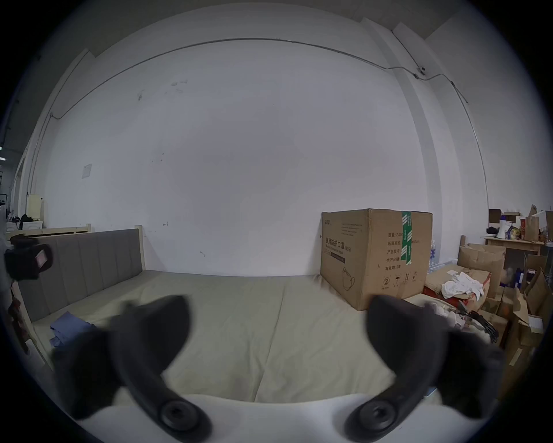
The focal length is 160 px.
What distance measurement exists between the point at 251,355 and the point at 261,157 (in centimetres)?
119.6

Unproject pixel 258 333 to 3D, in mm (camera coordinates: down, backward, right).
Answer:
(418, -519, -67)

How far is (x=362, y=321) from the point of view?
555 mm

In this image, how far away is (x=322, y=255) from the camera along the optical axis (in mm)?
1212

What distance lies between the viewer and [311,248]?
48.40 inches

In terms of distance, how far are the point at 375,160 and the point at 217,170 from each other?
138.0cm

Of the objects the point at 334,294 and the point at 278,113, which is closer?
the point at 334,294

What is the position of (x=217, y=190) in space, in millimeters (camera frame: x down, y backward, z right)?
(-231, -1152, -436)

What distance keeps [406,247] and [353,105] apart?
140.3cm

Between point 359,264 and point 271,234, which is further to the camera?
point 271,234

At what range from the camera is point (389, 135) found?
50.29 inches

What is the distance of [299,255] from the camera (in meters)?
1.221

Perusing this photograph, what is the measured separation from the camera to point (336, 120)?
4.011 feet

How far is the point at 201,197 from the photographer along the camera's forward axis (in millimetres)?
1141

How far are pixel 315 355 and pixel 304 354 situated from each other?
3.6cm

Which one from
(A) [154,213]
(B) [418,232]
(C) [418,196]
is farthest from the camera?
(C) [418,196]

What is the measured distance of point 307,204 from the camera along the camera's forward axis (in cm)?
121.6

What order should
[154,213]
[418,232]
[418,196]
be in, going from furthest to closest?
[418,196] → [154,213] → [418,232]

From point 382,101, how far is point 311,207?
1.568m

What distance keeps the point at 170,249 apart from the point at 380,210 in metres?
1.426

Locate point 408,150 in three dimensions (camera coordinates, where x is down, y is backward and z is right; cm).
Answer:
(-79.5, -130.8, 146.7)

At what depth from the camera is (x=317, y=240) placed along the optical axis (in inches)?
48.51

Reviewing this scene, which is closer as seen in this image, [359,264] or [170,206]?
[359,264]
